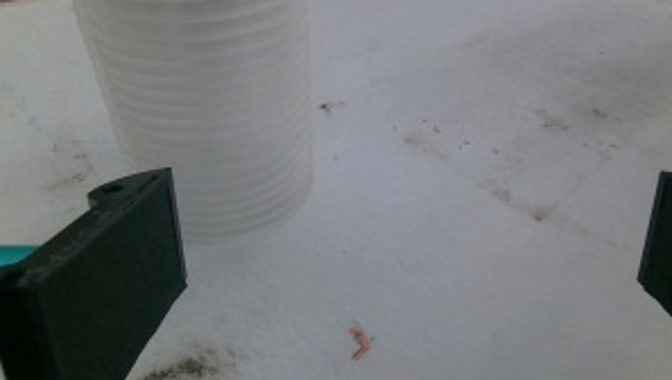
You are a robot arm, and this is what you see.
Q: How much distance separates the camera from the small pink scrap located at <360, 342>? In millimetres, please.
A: approx. 150 millimeters
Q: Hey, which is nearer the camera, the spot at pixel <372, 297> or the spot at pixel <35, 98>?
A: the spot at pixel <372, 297>
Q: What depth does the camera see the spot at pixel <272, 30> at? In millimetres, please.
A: approx. 146 millimeters
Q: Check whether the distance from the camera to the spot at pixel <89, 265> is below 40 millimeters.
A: no
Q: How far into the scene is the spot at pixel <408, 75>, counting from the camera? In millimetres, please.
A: approx. 283 millimeters
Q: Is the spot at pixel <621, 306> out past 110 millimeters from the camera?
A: yes
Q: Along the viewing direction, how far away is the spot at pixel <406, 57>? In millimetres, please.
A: approx. 302 millimeters
